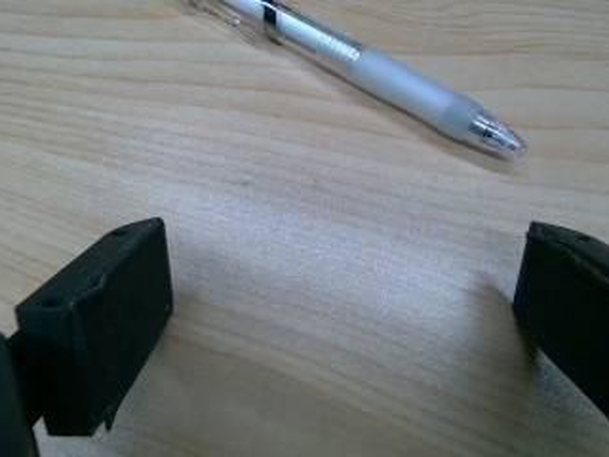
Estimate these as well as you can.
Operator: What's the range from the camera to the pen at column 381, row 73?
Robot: ~12.3 cm
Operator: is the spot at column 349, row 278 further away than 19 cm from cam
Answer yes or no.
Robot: no
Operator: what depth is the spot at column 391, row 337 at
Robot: ~9.7 cm
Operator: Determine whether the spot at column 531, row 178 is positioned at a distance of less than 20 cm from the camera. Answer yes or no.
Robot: yes
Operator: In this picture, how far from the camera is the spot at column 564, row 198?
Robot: ~11.4 cm
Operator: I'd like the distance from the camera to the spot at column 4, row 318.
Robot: ~9.9 cm
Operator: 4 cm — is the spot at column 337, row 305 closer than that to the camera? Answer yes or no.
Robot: no
